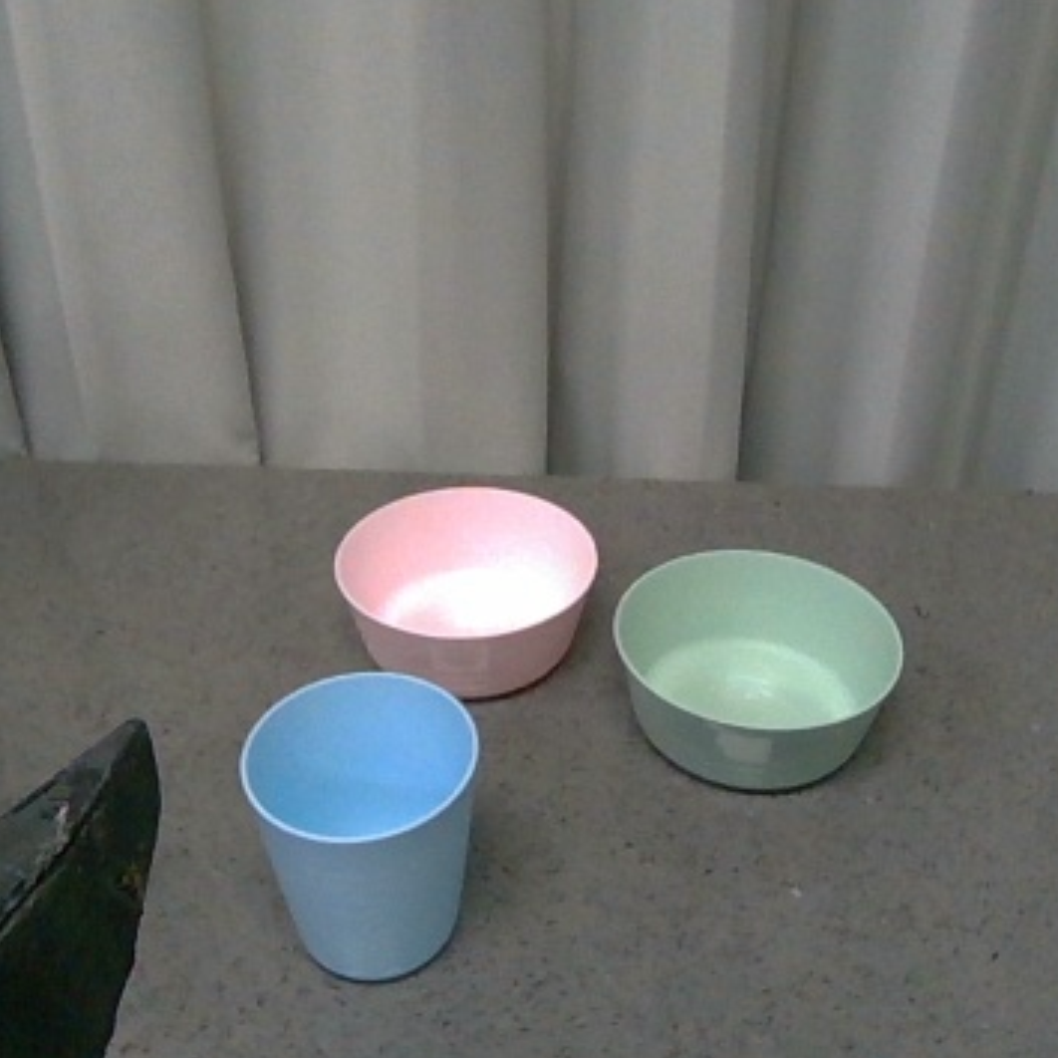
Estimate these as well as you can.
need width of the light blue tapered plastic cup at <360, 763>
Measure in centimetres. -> 6 centimetres.
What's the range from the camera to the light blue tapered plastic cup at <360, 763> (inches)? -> 17 inches.
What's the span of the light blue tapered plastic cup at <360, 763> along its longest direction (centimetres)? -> 10 centimetres.
